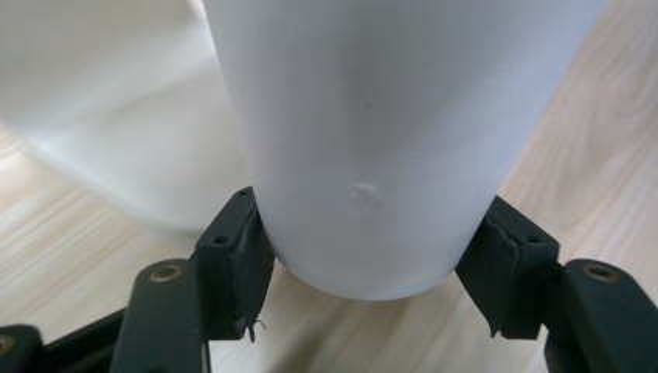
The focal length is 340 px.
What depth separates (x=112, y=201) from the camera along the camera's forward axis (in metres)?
0.132

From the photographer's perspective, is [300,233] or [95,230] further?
[95,230]

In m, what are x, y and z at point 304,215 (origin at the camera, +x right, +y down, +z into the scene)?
(-0.004, 0.005, 0.062)

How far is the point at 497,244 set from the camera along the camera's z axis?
2.90 inches

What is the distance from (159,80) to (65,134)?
0.046 metres

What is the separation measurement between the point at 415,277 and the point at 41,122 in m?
0.154

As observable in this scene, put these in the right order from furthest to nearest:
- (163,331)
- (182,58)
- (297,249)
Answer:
(182,58)
(297,249)
(163,331)

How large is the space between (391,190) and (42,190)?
0.156m

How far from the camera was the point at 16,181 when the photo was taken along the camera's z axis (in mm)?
142

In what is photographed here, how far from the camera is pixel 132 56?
157 millimetres

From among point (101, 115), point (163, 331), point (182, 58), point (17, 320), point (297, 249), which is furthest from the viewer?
point (182, 58)

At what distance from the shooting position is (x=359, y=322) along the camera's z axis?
110 millimetres

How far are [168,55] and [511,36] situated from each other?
0.172m

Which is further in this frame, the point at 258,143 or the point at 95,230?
the point at 95,230

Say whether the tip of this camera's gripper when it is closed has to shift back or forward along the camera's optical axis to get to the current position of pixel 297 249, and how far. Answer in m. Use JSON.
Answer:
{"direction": "back", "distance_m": 0.041}

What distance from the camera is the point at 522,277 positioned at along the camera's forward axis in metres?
0.068

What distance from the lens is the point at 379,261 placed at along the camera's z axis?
6.6cm

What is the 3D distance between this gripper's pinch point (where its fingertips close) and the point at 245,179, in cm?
5.0

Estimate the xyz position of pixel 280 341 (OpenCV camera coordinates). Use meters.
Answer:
(-0.015, 0.050, 0.107)

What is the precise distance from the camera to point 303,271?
0.248ft

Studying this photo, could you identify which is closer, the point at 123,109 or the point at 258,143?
the point at 258,143

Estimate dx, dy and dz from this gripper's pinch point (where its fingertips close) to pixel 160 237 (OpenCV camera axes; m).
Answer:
(-0.074, 0.013, 0.014)

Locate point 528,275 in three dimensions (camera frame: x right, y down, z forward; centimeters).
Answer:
(4.1, 1.8, 6.8)

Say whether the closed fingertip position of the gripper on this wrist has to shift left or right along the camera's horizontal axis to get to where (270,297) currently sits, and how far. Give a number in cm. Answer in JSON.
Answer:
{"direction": "left", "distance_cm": 3.0}

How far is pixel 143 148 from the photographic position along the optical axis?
140 millimetres

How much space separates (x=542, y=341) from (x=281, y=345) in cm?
8.3

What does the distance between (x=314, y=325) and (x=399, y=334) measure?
1.09 inches
